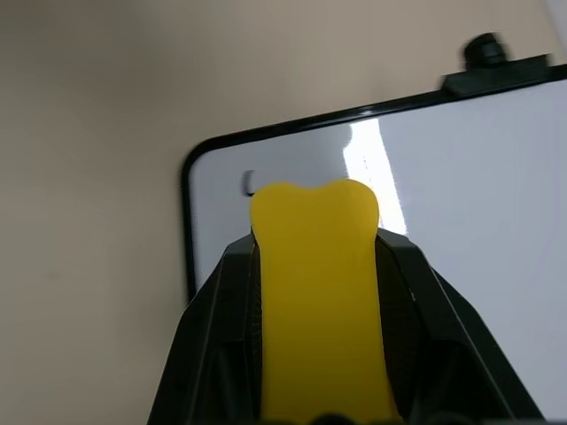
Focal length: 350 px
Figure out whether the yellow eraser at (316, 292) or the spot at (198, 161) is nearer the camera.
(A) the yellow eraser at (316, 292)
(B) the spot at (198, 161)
(A) the yellow eraser at (316, 292)
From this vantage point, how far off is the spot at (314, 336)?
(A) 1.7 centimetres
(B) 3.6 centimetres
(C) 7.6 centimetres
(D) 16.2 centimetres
(C) 7.6 centimetres
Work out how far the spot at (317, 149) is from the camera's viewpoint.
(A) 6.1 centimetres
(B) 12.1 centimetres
(B) 12.1 centimetres
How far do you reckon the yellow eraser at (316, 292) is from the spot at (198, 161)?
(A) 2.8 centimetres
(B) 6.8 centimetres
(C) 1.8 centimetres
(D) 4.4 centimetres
(B) 6.8 centimetres
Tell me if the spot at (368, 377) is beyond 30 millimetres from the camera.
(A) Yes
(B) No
(A) Yes
